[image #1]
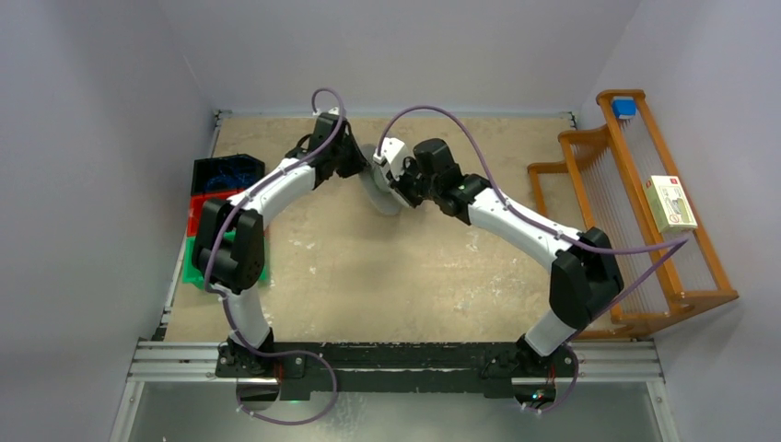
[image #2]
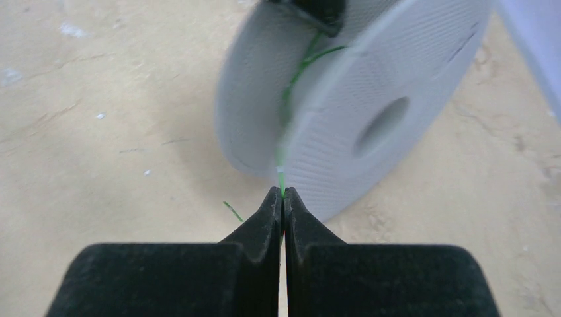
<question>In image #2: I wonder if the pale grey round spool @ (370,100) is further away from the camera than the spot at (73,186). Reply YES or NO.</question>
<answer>NO</answer>
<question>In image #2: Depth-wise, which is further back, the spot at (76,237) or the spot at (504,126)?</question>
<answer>spot at (504,126)</answer>
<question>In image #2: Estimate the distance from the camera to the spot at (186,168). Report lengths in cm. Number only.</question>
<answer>29.4</answer>
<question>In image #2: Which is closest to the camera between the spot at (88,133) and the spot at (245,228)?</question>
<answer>spot at (245,228)</answer>
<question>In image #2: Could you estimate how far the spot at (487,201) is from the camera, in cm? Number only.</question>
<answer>36.0</answer>
